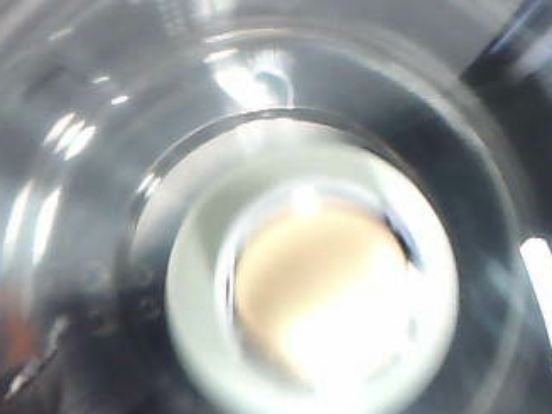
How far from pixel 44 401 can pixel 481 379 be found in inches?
9.35

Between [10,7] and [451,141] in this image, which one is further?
[451,141]

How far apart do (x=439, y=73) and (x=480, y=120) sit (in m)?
0.03

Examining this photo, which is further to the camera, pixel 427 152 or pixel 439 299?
pixel 427 152

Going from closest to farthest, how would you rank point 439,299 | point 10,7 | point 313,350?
point 313,350 < point 439,299 < point 10,7

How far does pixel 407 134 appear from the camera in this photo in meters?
0.32

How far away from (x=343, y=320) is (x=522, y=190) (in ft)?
0.52

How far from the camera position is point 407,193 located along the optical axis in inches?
7.38

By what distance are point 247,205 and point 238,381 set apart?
0.153 ft

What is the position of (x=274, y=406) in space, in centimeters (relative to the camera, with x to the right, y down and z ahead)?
(0.0, 4.8, 18.9)

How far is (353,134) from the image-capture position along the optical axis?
319 millimetres

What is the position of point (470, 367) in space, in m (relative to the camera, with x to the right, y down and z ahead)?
(0.080, 0.067, 0.314)

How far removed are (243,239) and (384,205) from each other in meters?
0.03

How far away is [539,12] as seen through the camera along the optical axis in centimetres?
22.9

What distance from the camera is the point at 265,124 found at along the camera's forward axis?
12.45 inches

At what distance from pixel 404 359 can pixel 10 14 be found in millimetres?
143

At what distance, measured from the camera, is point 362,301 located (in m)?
0.16

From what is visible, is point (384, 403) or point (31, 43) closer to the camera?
point (384, 403)

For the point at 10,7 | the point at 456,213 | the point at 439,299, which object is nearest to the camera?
the point at 439,299

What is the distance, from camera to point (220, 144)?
0.32m

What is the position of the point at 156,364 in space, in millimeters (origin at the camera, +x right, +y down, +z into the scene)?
(-48, 64, 319)

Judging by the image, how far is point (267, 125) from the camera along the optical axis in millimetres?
316

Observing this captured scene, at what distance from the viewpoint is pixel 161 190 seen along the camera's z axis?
0.32 m
